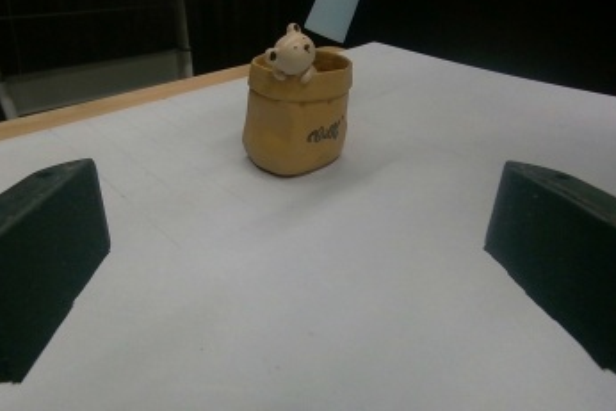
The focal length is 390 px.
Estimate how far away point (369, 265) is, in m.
0.22
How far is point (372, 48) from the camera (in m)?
0.65
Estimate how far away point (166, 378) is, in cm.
16.2
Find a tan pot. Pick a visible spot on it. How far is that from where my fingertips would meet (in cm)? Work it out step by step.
Where the fingertips would meet: pixel (295, 181), depth ≈ 10.8 cm
Tan pot: pixel (298, 112), depth ≈ 26.8 cm
Forward = object depth - fingertip depth = 26.8 - 10.8 = 16.0 cm
Right of the fingertips ≈ 0.9 cm
Down from the fingertips ≈ -5.5 cm
Straight-line distance = sqrt(forward^2 + right^2 + down^2) = sqrt(16.0^2 + 0.9^2 + (-5.5)^2) = 16.9 cm
